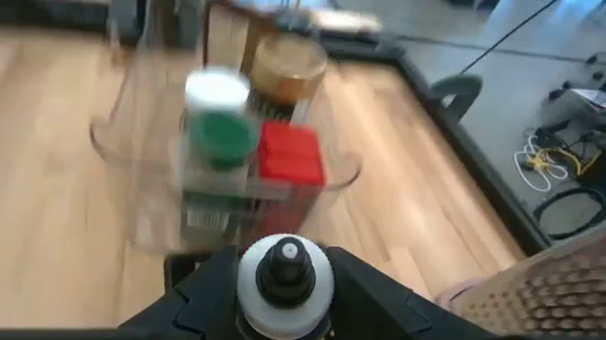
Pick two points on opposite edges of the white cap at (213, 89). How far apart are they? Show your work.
Real size ≈ 4.5 cm
Edge pixels: (185, 90), (248, 89)
Apparent size = √((248 - 185)² + (90 - 89)²) = 63 px
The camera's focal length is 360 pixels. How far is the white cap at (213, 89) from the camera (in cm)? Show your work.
Depth = focal length · real size / apparent size = 360 · 4.5 / 63 = 25.7 cm
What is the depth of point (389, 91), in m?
0.52
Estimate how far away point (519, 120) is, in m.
2.28
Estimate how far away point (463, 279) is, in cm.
32.6
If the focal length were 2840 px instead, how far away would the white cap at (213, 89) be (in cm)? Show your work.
Depth = focal length · real size / apparent size = 2840 · 4.5 / 63 = 202.9 cm
